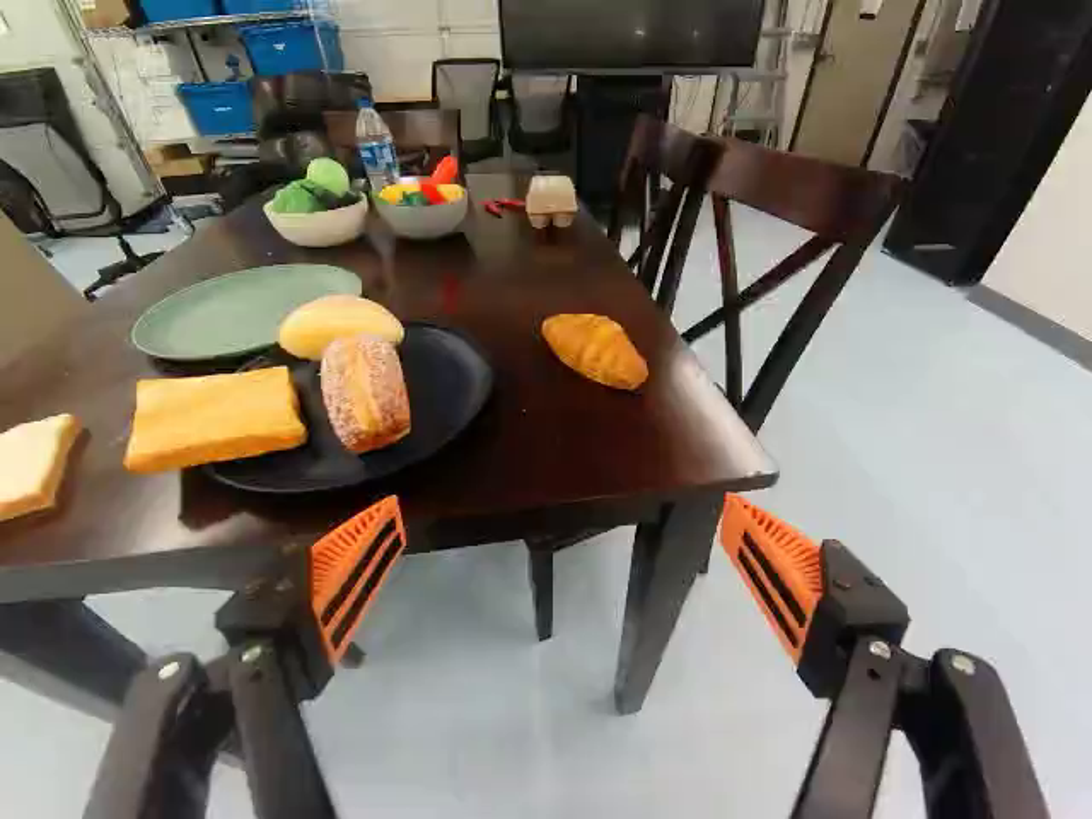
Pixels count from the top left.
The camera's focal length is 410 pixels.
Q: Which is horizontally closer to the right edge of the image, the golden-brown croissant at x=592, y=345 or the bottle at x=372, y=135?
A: the golden-brown croissant
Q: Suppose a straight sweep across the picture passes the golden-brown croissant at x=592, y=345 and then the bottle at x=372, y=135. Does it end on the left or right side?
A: left
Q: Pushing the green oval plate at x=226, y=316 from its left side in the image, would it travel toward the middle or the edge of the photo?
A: the middle
